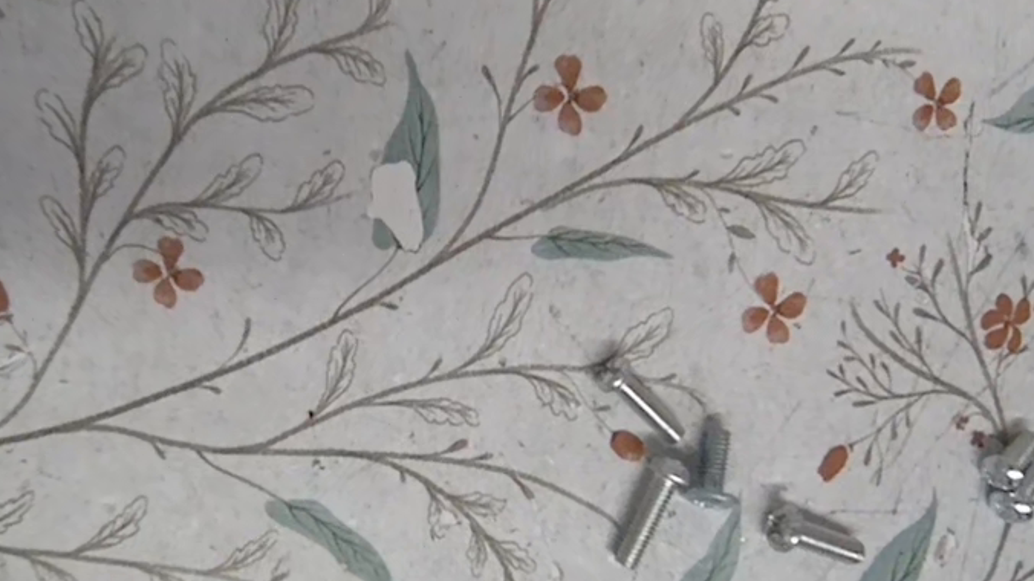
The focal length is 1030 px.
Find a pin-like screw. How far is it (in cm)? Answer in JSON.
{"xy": [661, 480], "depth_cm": 21.9}
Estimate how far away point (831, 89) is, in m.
0.213
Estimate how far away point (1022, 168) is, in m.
0.223
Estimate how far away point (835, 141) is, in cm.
21.5
